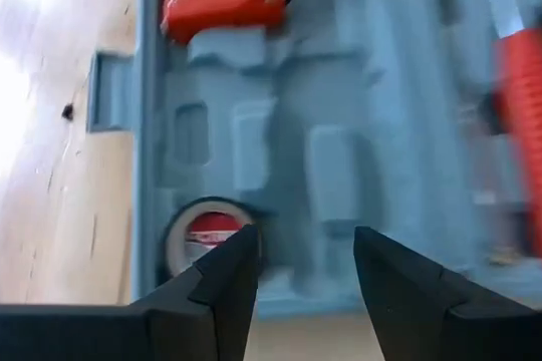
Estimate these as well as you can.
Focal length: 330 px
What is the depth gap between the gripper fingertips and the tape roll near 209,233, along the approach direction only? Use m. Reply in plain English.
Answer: Along the gripper's pointing direction, the tape roll near 209,233 lies ahead of the fingertips by 0.030 m.
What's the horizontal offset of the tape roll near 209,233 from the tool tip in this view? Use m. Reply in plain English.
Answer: The lateral move that lines the hand up with the tape roll near 209,233 is 0.040 m left.
